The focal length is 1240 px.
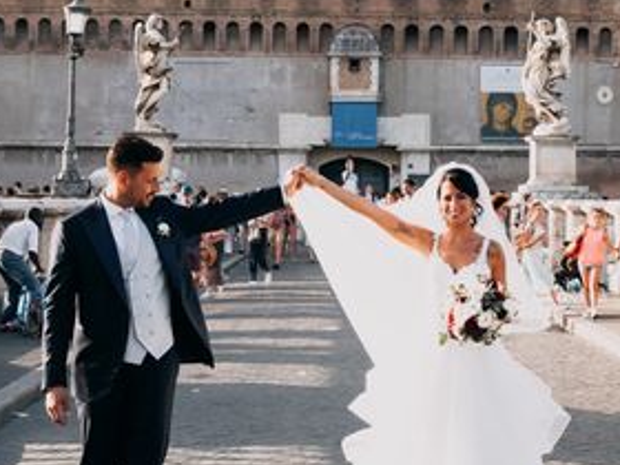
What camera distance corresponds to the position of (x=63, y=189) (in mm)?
21352

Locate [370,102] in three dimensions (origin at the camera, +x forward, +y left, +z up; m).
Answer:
(34.12, -1.68, 3.59)

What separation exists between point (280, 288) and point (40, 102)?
1908cm

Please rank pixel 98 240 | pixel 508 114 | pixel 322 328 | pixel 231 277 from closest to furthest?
pixel 98 240 → pixel 322 328 → pixel 231 277 → pixel 508 114

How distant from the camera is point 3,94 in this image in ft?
114

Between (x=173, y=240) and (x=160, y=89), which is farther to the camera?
(x=160, y=89)

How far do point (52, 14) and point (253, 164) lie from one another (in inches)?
276

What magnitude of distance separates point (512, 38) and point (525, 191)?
12.9 m

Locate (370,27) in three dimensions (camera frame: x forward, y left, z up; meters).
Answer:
(34.24, -1.70, 5.72)

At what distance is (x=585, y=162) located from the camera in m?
34.2

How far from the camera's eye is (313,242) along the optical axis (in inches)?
179

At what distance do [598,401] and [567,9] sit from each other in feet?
91.7

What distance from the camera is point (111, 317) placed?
12.7ft

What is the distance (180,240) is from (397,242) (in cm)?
82

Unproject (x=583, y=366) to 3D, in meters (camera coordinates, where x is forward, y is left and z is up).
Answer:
(9.54, -2.10, -1.03)

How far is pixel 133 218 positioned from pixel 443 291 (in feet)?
3.55

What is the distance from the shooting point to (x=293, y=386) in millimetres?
8599

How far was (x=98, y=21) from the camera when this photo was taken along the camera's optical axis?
113 ft

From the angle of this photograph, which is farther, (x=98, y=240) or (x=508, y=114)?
(x=508, y=114)

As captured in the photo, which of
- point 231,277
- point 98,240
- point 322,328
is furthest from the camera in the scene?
point 231,277

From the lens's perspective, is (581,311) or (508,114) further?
(508,114)

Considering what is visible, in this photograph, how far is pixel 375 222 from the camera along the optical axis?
4.39m

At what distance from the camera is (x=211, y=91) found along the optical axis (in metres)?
34.6
